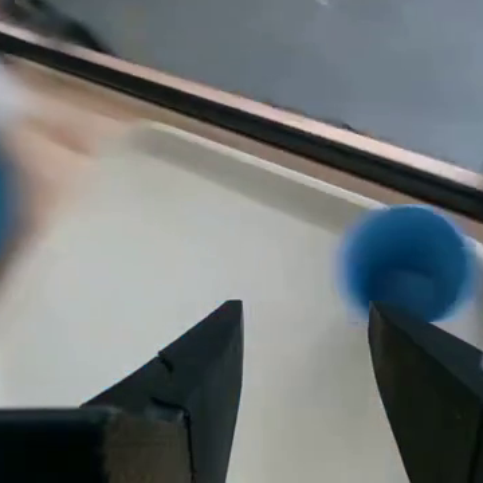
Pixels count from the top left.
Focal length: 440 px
How big is the gap between the gripper tips and the cup near <407, 262>?
a. 45.2 centimetres b. 25.7 centimetres c. 139.4 centimetres d. 79.4 centimetres
-> b.
